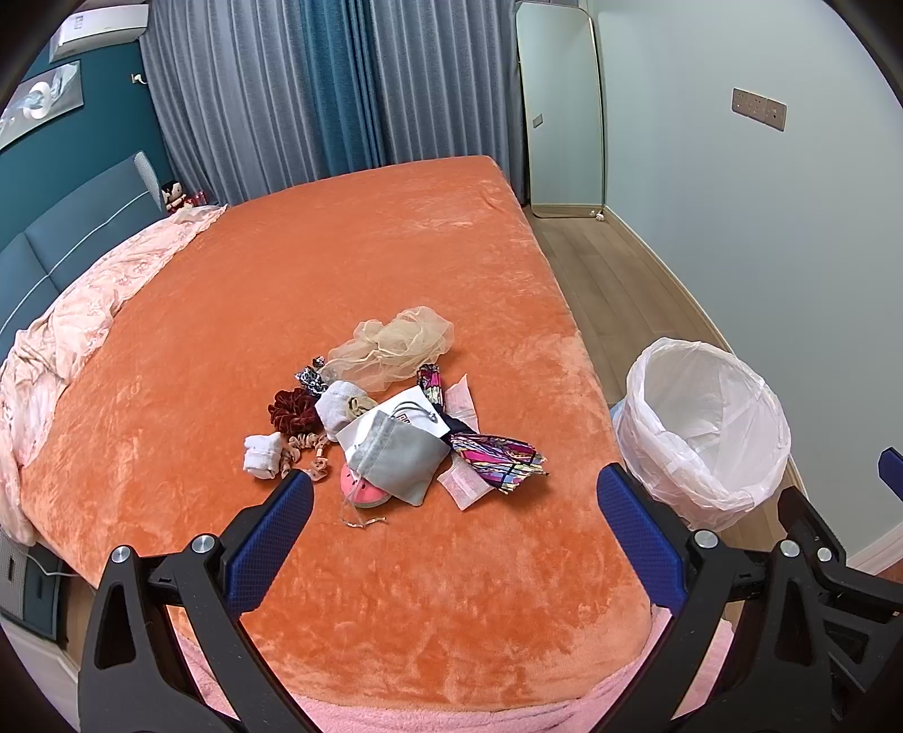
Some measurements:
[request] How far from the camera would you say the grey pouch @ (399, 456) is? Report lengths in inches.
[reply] approx. 13.2 inches
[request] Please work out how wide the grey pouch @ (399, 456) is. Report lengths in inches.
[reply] approx. 3.2 inches
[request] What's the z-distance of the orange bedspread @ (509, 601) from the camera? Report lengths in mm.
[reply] approx. 260 millimeters
